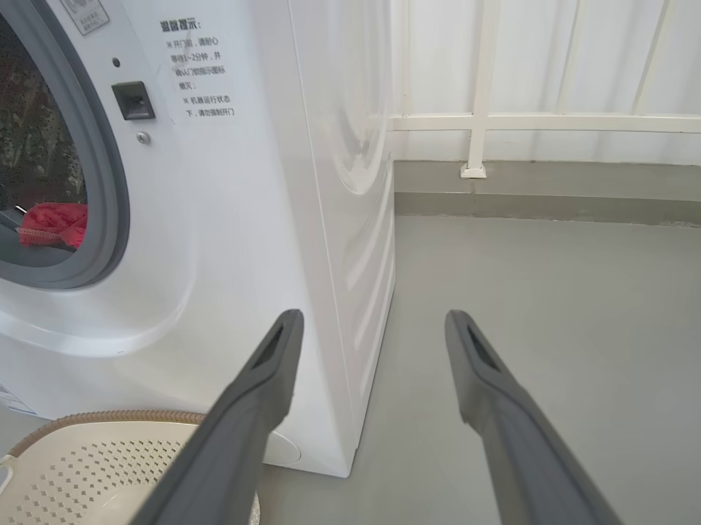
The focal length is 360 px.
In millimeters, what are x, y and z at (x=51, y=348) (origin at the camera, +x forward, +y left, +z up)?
(389, 330, -95)

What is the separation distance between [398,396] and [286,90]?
47.1 cm

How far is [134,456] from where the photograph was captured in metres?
0.43

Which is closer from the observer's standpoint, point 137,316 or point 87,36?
point 87,36

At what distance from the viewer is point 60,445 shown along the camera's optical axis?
0.41 meters

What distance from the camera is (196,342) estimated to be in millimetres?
316

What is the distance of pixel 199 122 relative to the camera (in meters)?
0.19

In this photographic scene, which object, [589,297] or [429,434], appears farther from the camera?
[589,297]

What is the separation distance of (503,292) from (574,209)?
0.38 meters

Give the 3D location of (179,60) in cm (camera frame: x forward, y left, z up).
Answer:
(17.3, 8.4, 9.9)

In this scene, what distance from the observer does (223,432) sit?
2.42 inches

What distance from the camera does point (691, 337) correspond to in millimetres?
571

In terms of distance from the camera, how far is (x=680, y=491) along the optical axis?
15.54 inches

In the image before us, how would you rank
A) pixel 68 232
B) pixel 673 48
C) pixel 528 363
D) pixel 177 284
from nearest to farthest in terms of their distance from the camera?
pixel 177 284 → pixel 68 232 → pixel 528 363 → pixel 673 48

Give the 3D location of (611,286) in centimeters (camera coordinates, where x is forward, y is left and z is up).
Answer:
(69.0, -52.2, -5.0)

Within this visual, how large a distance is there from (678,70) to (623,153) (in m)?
0.23

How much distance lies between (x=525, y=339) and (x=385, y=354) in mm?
246

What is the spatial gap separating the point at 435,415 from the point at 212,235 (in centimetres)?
42.4

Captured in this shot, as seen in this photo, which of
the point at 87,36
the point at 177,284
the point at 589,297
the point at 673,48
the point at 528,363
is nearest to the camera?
the point at 87,36

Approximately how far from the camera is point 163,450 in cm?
42.1

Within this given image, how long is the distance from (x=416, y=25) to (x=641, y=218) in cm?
75.4

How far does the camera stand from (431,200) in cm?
92.5

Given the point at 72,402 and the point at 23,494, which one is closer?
the point at 23,494
